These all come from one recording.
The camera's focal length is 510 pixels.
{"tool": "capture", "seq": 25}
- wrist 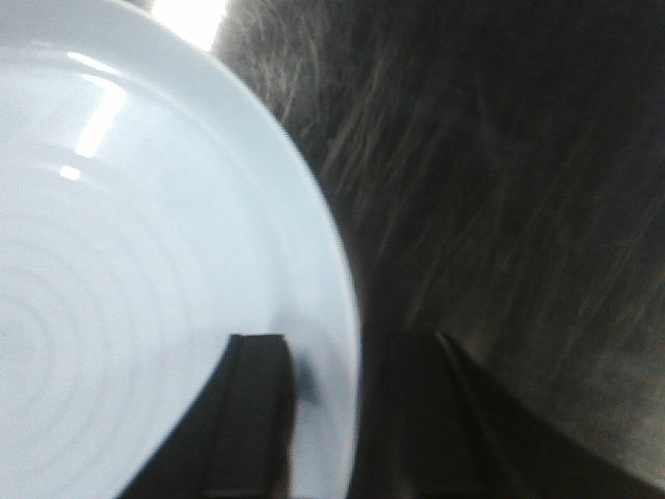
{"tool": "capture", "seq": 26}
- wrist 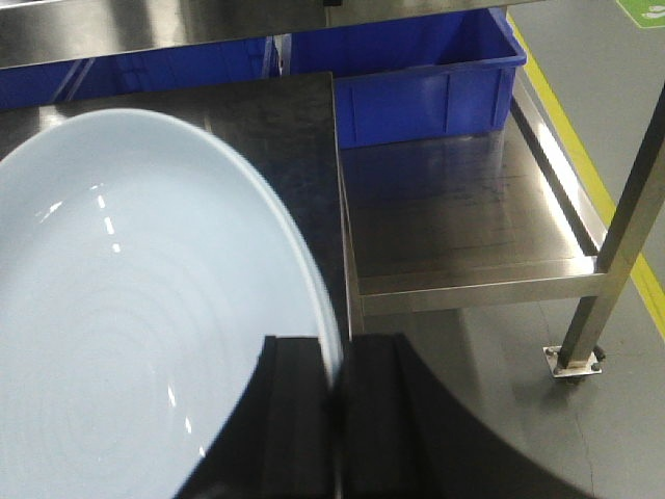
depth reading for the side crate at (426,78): 40.4 inches
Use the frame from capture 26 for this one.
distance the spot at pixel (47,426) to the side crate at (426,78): 38.3 inches
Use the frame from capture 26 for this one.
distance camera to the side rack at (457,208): 38.4 inches
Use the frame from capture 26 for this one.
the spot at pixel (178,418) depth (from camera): 6.3 inches
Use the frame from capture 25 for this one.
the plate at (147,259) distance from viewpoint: 7.4 inches
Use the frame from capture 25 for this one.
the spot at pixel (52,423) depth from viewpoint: 6.5 inches
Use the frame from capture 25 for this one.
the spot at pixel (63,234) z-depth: 7.0 inches
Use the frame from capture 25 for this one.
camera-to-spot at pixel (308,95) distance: 6.0 inches
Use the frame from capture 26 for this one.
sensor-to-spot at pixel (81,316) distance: 7.0 inches
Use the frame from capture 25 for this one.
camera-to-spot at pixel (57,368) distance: 6.8 inches
